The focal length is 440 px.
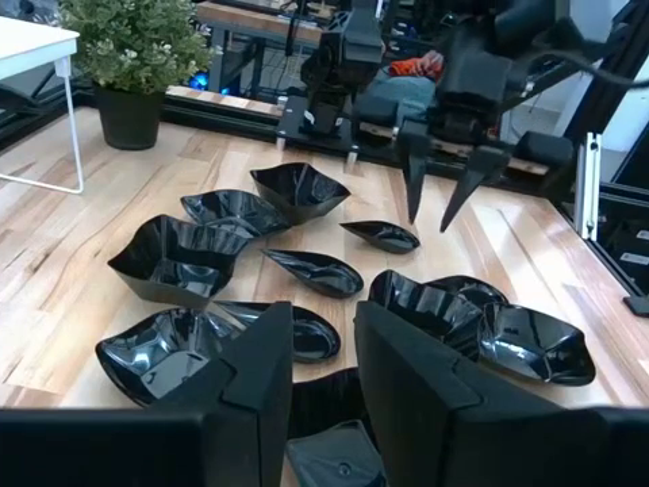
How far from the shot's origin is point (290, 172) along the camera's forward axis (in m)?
0.51

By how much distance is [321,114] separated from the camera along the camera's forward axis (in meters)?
0.63

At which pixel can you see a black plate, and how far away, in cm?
[325, 453], 26.0 cm

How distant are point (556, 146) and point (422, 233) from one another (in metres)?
0.17

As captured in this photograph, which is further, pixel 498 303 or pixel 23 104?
pixel 23 104

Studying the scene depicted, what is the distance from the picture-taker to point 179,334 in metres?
0.28

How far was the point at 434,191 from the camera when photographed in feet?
2.04

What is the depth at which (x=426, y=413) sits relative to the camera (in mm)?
67

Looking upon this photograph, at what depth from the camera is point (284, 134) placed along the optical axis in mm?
632

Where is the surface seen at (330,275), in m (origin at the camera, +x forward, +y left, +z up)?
(0.398, -0.004, -0.029)

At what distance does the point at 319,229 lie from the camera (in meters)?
0.48

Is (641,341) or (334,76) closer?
(641,341)

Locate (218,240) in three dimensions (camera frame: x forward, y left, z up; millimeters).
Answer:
(376, 93, 3)

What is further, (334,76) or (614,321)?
(334,76)

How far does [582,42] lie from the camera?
0.35 m

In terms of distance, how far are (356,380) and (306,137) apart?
44.6 centimetres

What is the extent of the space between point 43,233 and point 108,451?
1.353 ft

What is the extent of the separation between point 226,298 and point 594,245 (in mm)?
480
